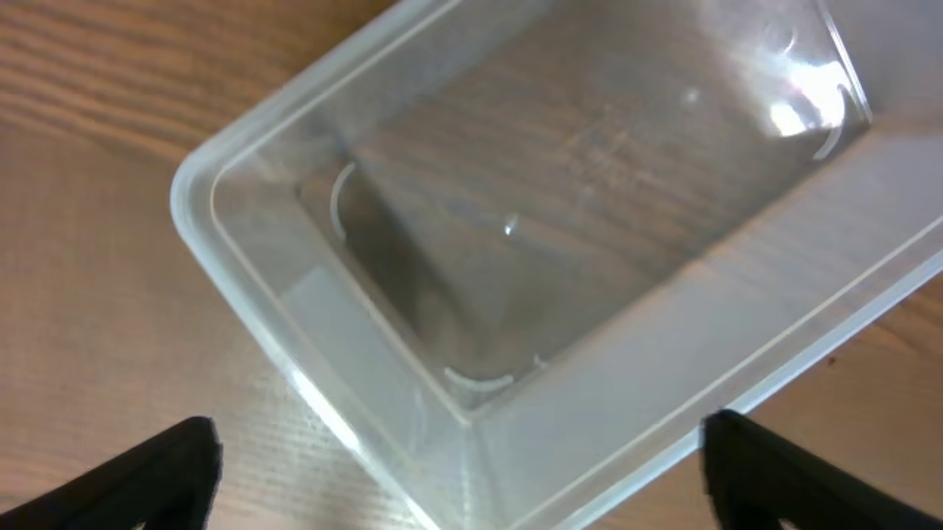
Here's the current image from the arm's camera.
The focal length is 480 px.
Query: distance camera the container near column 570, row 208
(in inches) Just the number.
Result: 10.4
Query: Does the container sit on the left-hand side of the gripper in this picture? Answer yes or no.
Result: no
